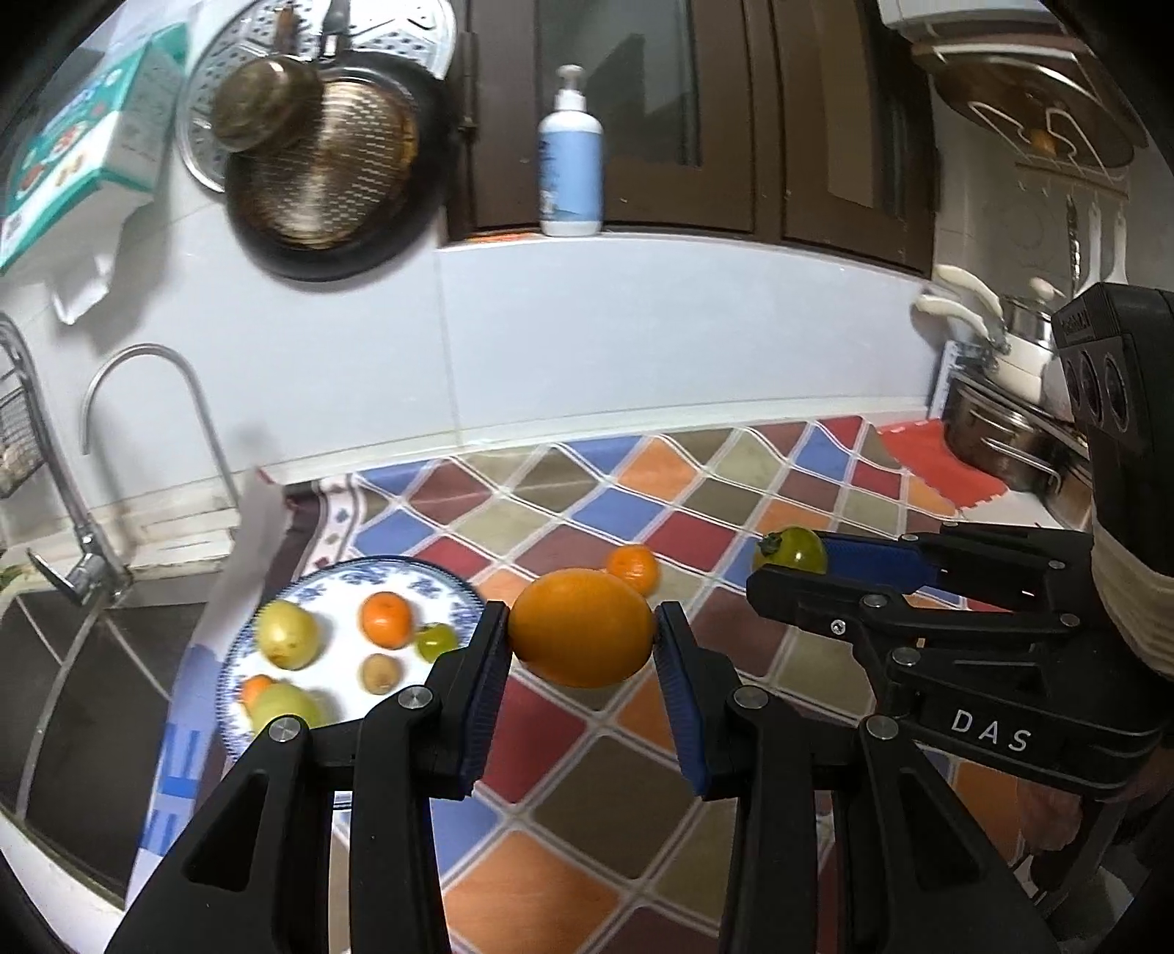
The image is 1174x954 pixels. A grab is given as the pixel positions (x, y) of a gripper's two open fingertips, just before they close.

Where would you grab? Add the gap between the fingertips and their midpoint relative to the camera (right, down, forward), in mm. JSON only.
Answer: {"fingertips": [[258, 671], [331, 622]], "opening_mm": 70, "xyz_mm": [-204, 105, 261]}

